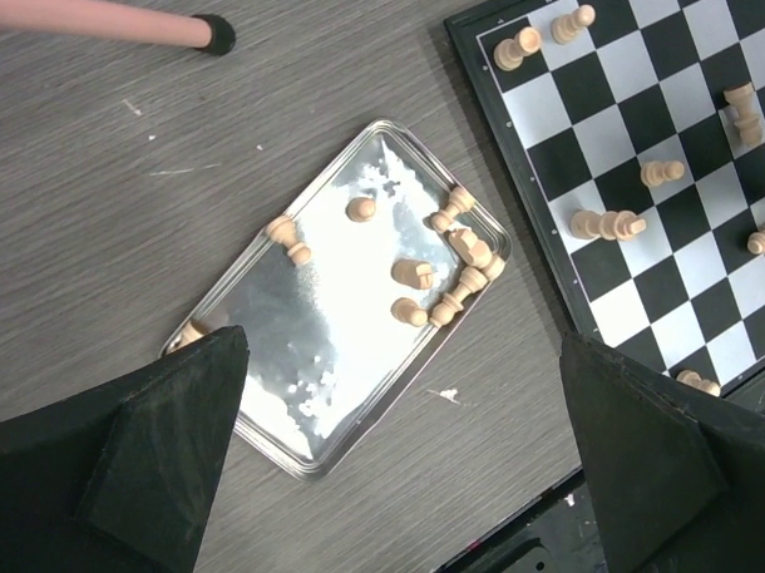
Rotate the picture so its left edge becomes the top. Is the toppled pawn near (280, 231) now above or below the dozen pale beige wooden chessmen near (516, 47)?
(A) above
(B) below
A
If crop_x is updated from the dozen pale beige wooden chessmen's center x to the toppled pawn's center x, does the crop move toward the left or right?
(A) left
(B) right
A
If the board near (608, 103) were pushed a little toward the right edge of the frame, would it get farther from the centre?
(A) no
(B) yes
B
